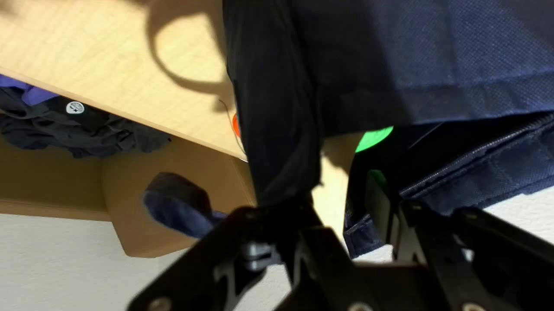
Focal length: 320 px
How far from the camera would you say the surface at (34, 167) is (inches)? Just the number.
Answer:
38.0
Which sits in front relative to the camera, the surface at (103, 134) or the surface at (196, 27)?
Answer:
surface at (196, 27)
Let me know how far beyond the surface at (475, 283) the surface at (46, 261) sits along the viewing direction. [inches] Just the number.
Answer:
36.8
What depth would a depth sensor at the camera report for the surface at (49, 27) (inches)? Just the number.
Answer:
12.4
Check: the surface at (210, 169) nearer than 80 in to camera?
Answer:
yes
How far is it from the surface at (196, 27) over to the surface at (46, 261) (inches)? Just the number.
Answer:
41.2
